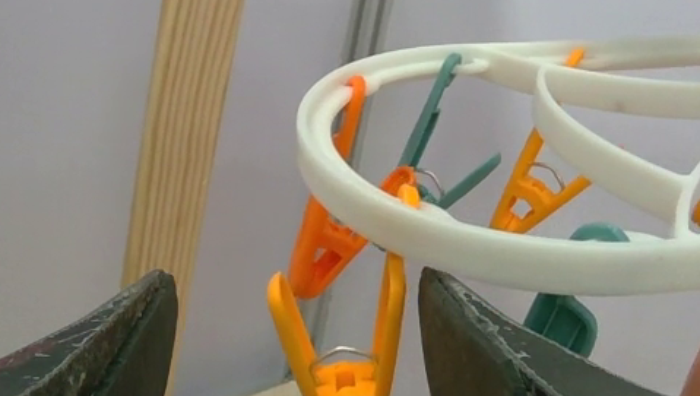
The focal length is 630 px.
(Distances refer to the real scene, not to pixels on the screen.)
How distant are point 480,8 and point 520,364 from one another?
0.56 metres

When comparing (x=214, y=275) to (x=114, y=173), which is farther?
(x=214, y=275)

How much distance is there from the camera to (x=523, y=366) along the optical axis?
9.1 centimetres

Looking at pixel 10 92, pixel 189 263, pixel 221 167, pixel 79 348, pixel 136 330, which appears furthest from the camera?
pixel 221 167

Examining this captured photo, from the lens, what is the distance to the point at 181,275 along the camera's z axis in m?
0.42

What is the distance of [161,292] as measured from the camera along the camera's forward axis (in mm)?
128

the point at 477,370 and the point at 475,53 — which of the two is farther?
the point at 475,53

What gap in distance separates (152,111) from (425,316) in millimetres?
279

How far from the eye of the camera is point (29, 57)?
1.565ft

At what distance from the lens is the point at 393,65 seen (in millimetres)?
215

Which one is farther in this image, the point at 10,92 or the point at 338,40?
the point at 338,40

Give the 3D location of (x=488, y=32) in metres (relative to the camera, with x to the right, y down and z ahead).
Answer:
(0.129, -0.154, 0.597)

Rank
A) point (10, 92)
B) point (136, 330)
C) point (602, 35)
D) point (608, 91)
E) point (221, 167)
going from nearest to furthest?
point (136, 330), point (608, 91), point (10, 92), point (602, 35), point (221, 167)

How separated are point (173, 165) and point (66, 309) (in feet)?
0.92

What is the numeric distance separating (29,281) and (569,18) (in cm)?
52.3

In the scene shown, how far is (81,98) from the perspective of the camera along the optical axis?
1.692 feet

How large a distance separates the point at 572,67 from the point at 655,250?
0.342ft

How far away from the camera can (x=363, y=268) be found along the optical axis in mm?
748

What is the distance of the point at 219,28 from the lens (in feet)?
1.22

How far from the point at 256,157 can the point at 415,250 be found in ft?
1.78

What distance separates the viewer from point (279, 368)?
812mm

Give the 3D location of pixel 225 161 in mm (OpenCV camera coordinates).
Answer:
(-127, -37, 638)

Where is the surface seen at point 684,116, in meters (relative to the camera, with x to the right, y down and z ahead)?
(0.103, -0.025, 0.199)
